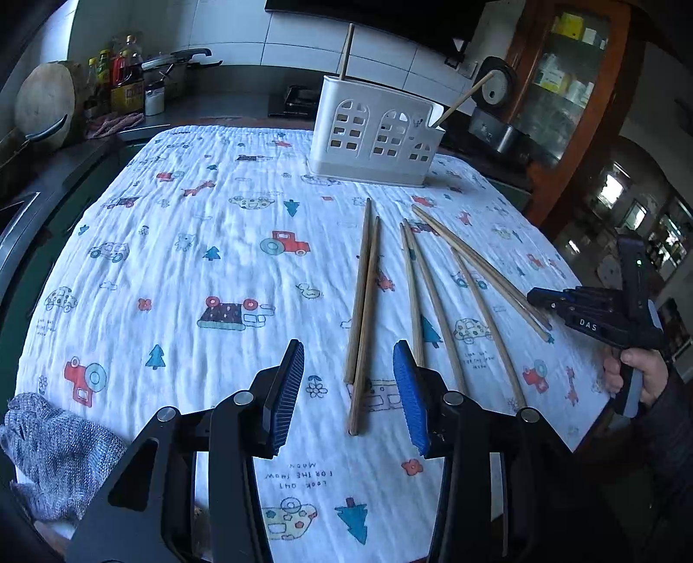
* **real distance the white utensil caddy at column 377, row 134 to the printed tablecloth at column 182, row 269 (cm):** 29.3
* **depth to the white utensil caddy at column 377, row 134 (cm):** 32.7
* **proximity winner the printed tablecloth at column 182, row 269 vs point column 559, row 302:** printed tablecloth at column 182, row 269
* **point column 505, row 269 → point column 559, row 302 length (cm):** 9.6
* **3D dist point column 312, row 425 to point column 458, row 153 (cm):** 95.5
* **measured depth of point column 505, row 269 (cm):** 31.4
